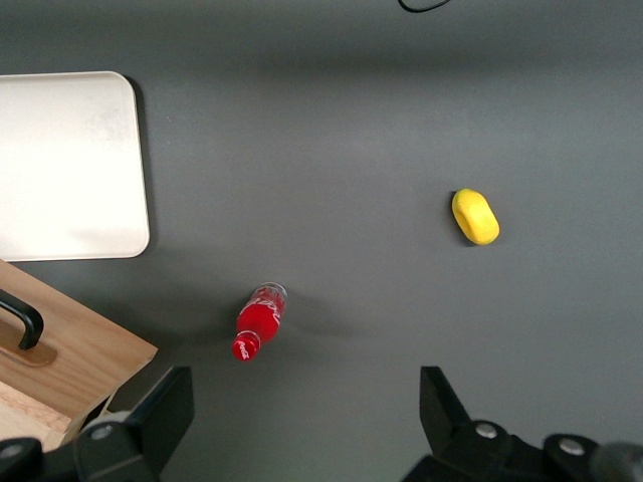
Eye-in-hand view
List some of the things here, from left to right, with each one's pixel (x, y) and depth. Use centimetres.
white tray: [71, 184], 57.8 cm
wooden box: [80, 357], 36.0 cm
red soda bottle: [258, 321], 46.5 cm
yellow object: [472, 212], 53.6 cm

